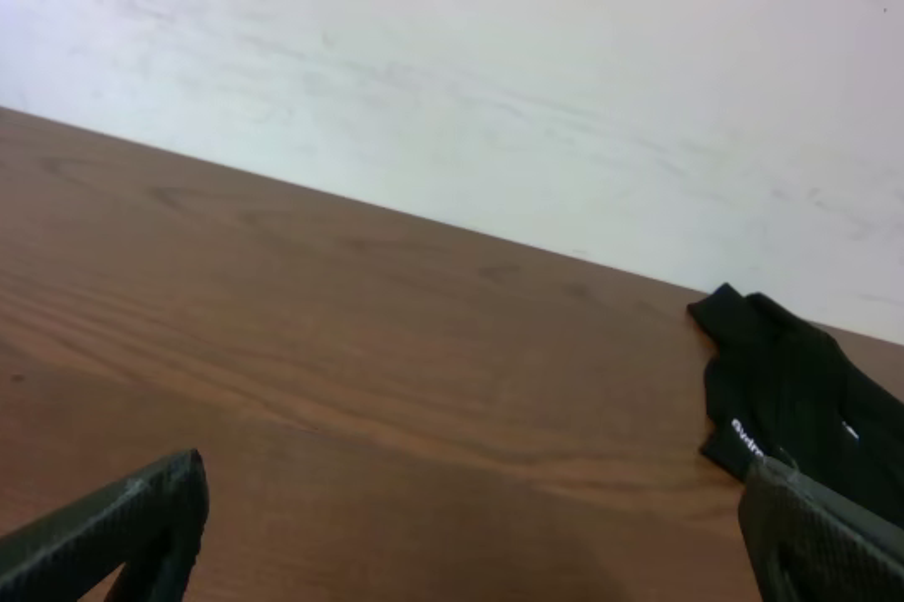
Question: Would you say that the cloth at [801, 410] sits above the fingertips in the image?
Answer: yes

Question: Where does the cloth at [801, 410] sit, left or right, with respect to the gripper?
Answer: right

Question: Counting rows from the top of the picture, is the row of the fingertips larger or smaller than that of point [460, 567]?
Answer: smaller

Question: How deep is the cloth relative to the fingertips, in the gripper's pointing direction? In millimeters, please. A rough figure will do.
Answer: 284 mm

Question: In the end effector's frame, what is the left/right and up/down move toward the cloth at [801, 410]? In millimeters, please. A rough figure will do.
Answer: 258 mm right, then 188 mm down

